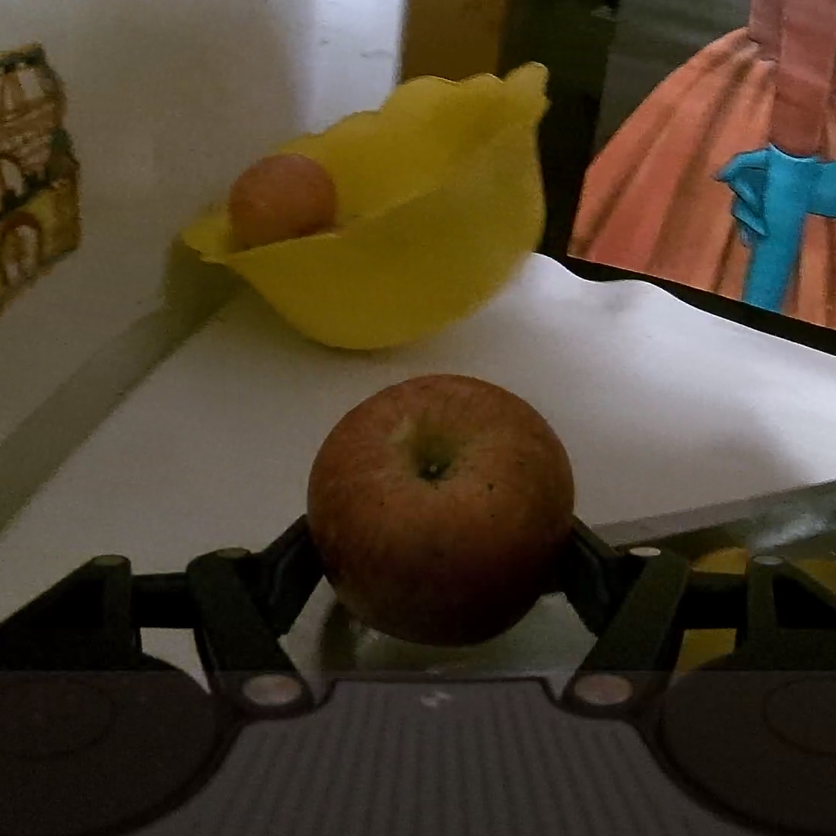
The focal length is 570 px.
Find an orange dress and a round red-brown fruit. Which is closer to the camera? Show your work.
Orange dress: pixel (777, 79), depth ≈ 49.9 cm
Round red-brown fruit: pixel (439, 494), depth ≈ 11.9 cm
Depths: 11.9 < 49.9
Closer: round red-brown fruit
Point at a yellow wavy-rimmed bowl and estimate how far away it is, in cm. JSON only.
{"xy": [452, 185], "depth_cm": 21.8}
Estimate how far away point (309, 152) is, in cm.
36.8
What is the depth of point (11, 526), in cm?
18.8
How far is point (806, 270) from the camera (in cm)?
62.1
